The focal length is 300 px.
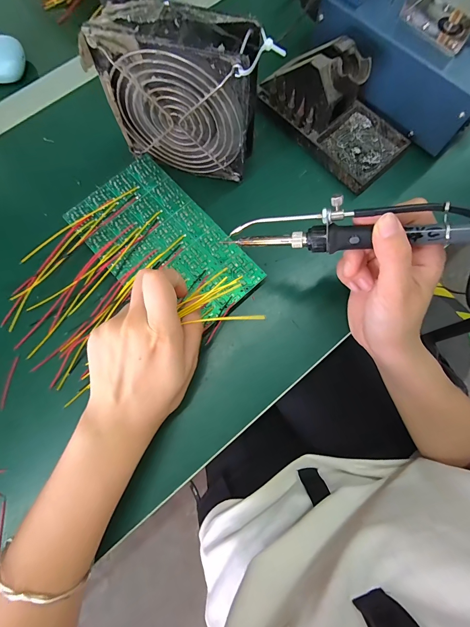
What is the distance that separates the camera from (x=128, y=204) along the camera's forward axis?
0.292 meters

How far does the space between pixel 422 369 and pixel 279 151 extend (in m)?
0.251

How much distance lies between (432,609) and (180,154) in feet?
1.266

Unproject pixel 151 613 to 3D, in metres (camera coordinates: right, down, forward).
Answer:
(-0.232, 0.835, 0.847)

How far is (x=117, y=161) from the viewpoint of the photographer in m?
0.357

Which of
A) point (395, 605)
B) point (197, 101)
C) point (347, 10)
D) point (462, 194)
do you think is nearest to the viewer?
point (395, 605)

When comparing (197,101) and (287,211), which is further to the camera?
(287,211)

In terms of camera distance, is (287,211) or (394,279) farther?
(287,211)

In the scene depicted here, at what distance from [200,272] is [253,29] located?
0.178m

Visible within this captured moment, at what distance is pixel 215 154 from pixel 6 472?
1.071ft

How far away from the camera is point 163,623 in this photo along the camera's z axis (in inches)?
33.20

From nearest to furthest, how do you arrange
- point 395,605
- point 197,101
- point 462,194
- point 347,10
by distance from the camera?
point 395,605, point 197,101, point 347,10, point 462,194

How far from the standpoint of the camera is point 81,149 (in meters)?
0.346

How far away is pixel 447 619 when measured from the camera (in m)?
0.174

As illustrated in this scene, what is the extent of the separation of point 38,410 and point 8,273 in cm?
16.3

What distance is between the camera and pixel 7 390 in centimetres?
26.6

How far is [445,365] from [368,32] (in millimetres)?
910

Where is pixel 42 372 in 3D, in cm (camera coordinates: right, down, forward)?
(-16.9, 5.1, 26.8)

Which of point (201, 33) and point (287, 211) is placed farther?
point (287, 211)

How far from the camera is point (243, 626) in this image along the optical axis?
241 mm

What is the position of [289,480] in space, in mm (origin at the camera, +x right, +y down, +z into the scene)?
(65, 202, 369)

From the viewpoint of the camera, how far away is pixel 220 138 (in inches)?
10.33

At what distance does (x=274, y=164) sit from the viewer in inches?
12.55
